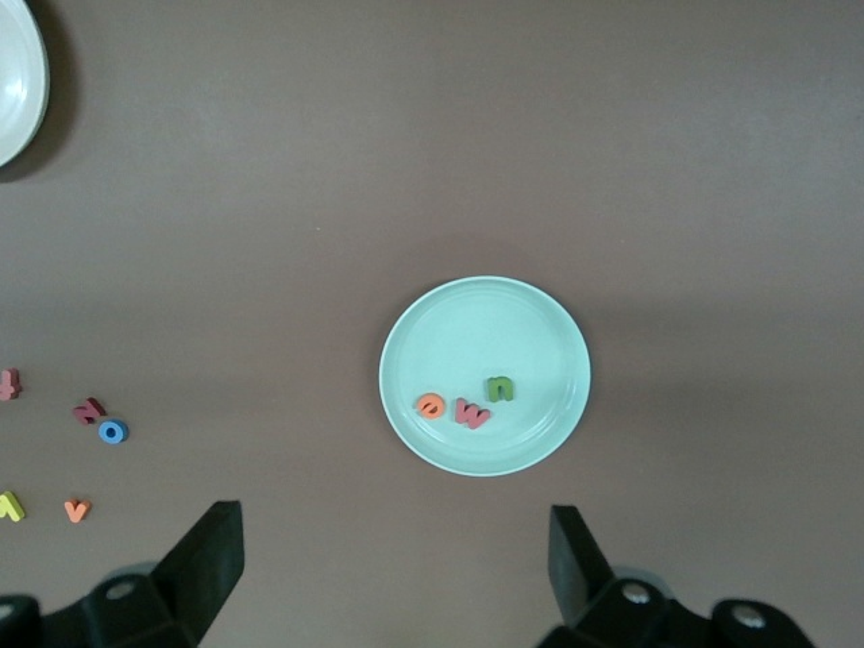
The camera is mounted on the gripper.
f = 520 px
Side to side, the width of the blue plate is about 0.196 m.
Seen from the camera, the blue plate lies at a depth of 0.498 m.
